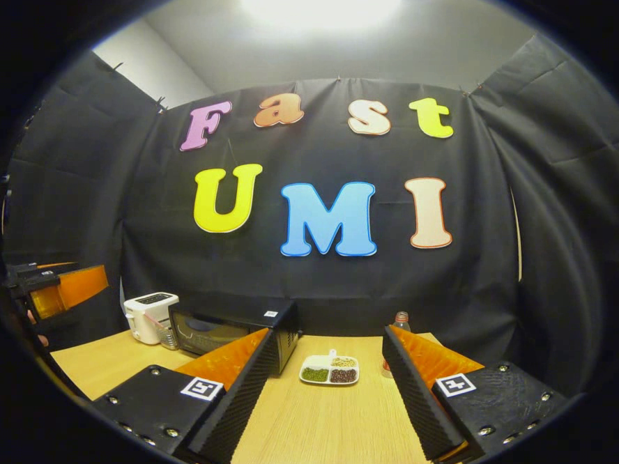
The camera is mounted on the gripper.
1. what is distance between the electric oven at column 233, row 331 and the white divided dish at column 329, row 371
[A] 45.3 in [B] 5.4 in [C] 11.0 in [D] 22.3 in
C
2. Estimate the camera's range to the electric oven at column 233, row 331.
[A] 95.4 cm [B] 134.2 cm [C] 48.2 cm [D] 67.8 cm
C
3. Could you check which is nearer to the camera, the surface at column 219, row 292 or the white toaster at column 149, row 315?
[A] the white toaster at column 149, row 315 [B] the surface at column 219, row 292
A
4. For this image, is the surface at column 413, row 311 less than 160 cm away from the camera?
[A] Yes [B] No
A
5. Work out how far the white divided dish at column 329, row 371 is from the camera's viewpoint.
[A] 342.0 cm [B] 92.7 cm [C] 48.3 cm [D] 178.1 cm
C
